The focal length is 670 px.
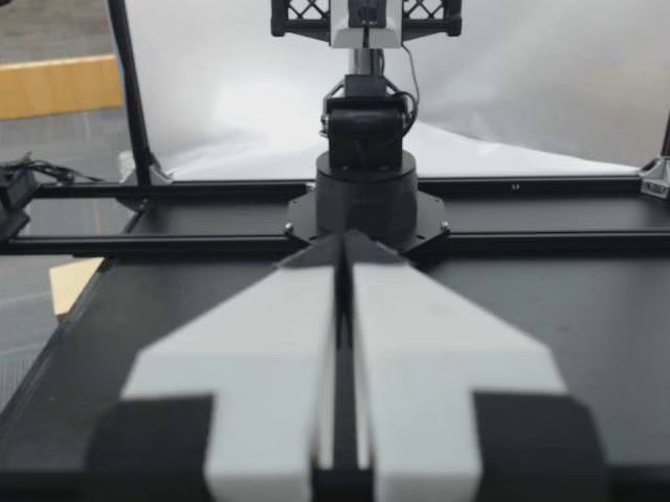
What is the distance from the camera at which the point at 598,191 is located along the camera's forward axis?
861 millimetres

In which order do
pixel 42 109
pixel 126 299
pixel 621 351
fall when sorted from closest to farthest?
pixel 621 351
pixel 126 299
pixel 42 109

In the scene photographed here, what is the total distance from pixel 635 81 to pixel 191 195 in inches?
25.74

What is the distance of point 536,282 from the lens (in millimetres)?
662

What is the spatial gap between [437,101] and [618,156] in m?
0.29

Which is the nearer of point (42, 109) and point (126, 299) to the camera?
point (126, 299)

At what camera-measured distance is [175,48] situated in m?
0.92

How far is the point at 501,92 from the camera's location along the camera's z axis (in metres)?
1.01

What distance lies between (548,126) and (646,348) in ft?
1.77

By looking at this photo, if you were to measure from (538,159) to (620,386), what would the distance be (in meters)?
0.54

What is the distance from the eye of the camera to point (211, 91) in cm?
96.3

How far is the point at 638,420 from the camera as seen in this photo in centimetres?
48.5

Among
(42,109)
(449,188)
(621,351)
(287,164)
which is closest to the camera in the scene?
(621,351)

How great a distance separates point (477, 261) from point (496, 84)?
40.9 cm

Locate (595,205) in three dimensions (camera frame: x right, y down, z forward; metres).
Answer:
(0.325, -0.068, 0.823)

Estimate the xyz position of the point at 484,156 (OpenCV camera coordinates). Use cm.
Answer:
(22.7, -15.6, 99.6)

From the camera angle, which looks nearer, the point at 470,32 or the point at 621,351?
the point at 621,351

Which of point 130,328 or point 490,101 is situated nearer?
point 130,328

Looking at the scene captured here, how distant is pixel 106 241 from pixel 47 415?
0.26 metres

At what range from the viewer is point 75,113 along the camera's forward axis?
111.49 inches

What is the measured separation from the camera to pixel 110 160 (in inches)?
92.17

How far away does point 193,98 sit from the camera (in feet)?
3.16

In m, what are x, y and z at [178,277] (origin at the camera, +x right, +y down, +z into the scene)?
(-0.159, 0.018, 0.692)
